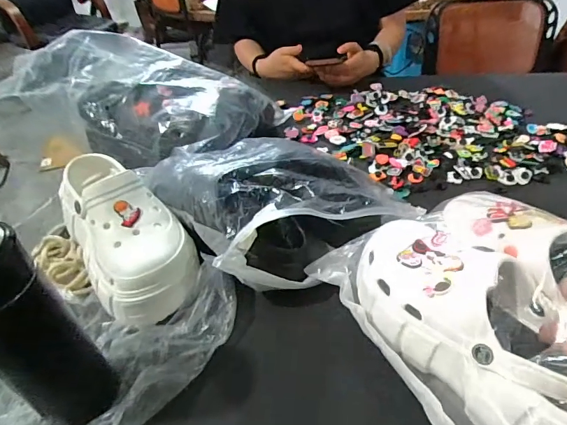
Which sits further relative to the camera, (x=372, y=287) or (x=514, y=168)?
(x=514, y=168)

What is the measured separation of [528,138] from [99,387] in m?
0.708

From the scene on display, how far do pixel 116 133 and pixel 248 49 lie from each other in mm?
539

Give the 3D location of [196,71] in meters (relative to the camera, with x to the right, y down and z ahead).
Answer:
(-0.152, -0.248, 0.717)

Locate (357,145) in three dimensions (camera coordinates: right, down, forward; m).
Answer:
(0.126, -0.115, 0.671)

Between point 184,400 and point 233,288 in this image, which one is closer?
point 184,400

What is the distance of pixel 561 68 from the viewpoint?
61.74 inches

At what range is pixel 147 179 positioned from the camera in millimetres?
555

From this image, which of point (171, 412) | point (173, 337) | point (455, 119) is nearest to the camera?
point (171, 412)

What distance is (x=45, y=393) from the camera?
1.205ft

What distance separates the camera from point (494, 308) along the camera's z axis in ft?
0.987

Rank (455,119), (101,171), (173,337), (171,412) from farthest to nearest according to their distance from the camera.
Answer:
(455,119) → (101,171) → (173,337) → (171,412)

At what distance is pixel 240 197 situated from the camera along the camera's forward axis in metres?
0.444

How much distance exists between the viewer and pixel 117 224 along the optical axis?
0.437 m

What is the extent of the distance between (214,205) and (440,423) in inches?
11.49

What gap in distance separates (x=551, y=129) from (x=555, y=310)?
53.2 cm

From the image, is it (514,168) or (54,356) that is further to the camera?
(514,168)

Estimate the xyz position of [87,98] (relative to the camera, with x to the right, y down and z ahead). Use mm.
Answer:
(-320, -187, 685)

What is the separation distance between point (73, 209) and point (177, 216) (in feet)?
0.436

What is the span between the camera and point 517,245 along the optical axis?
0.355 metres

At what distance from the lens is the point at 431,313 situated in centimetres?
33.3

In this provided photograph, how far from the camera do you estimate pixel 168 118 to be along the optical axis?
0.612 meters

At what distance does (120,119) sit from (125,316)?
356 millimetres
